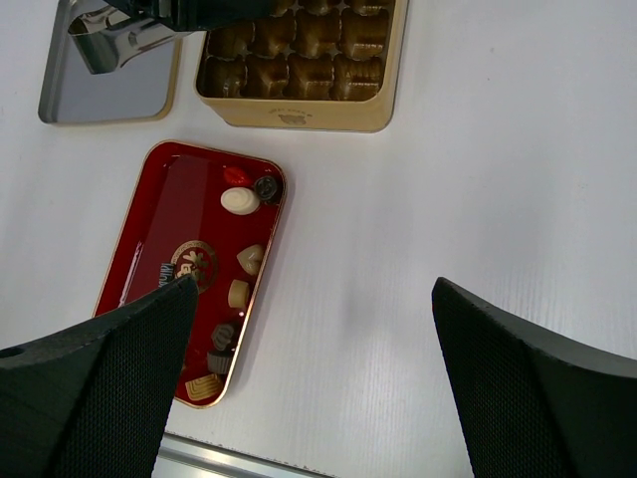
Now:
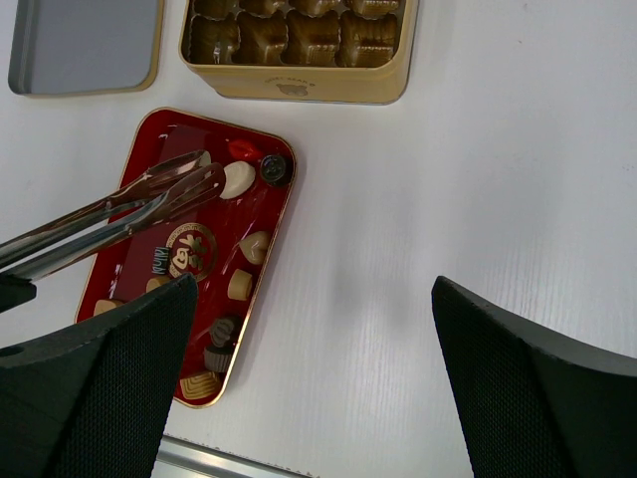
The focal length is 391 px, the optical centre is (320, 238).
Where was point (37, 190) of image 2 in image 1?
[58, 209]
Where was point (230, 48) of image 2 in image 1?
[237, 83]
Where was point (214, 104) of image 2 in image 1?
[222, 131]
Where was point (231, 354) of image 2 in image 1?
[231, 356]
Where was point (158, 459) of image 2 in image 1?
[164, 458]
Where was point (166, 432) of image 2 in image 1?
[172, 431]
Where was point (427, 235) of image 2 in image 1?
[411, 246]
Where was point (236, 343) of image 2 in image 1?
[236, 346]
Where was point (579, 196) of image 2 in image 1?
[543, 211]
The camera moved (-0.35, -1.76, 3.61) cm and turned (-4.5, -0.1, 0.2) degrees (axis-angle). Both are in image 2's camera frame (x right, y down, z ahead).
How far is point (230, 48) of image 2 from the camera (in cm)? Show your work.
Same point in image 1: (237, 83)
Lens distortion: small
Without the rotation = (237, 83) rotated by (4.5, 0.1, -0.2) degrees = (234, 47)
Shift in x = 234 − 230 = 4 px, too small to triangulate
Estimated depth ≈ 33.7 cm
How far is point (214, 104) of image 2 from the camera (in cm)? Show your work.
Same point in image 1: (222, 131)
Lens distortion: small
Without the rotation = (222, 131) rotated by (4.5, 0.1, -0.2) degrees = (220, 98)
Shift in x = 220 − 214 = 6 px, too small to triangulate
Estimated depth ≈ 36.7 cm
